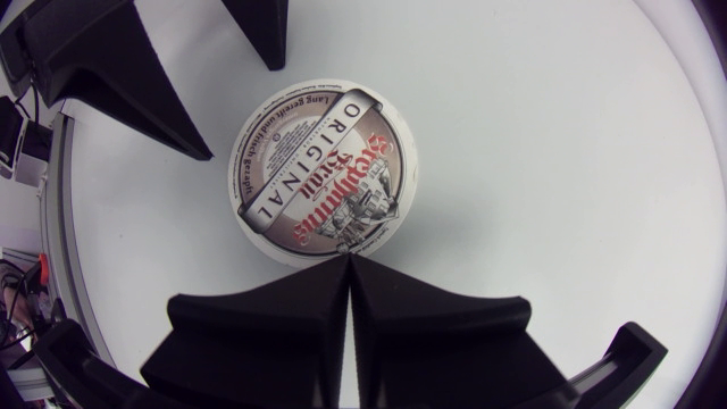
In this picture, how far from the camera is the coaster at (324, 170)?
12.7 cm
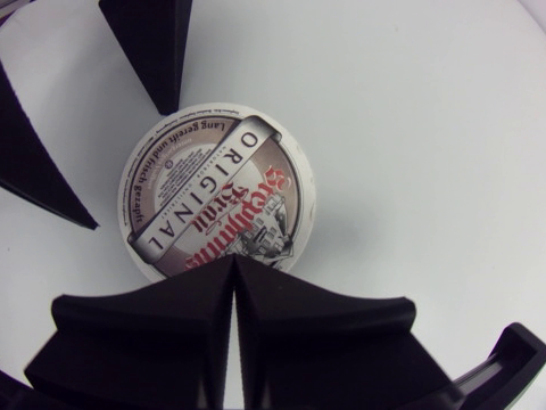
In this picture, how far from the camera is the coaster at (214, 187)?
11.7 cm
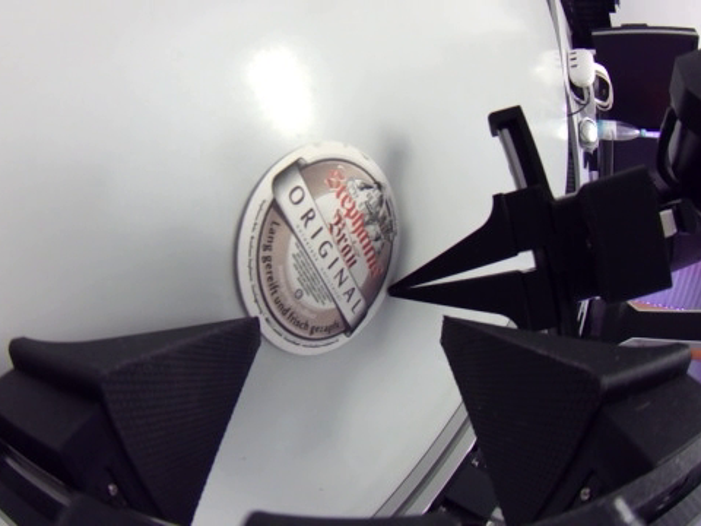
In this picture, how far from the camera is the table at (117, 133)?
8.0 cm
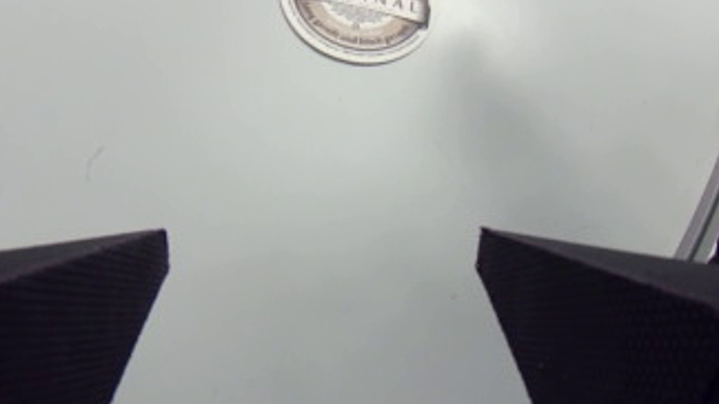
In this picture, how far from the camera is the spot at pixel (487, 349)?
27.6 cm
